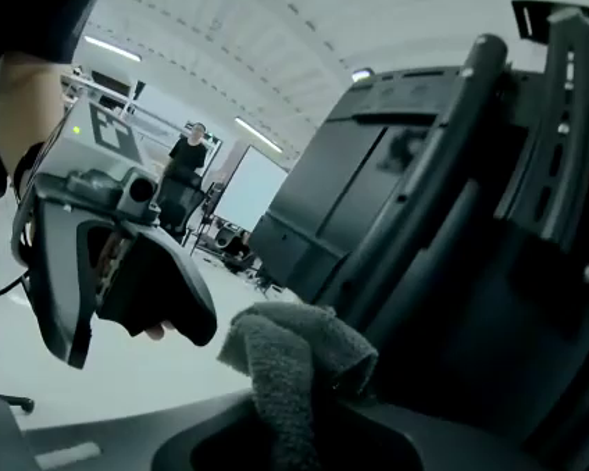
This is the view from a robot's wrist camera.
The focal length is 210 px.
Prompt: Out of the spot at (267, 141) and the grey fuzzy cloth @ (295, 379), which is closer in?
Response: The grey fuzzy cloth @ (295, 379).

Prompt: Out of the spot at (377, 154) and the spot at (234, 185), which is closer in?
Response: The spot at (377, 154).

Prompt: Out of the spot at (178, 200) and the spot at (432, 210), which is closer in?
Response: The spot at (432, 210).

